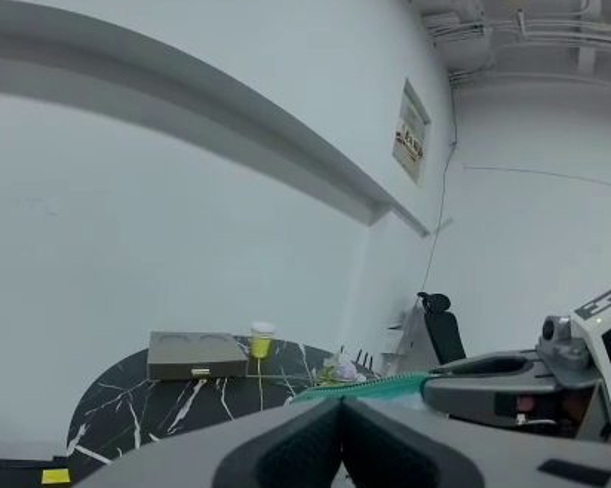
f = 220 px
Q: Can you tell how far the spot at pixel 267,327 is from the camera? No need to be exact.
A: 0.66 m
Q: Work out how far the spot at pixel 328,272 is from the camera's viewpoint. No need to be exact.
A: 1.12 m
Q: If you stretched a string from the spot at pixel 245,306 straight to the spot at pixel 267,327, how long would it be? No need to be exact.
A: 0.19 m
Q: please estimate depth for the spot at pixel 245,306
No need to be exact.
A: 0.82 m
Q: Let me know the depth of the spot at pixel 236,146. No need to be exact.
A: 0.75 m
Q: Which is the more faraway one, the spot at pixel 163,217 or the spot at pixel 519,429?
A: The spot at pixel 163,217
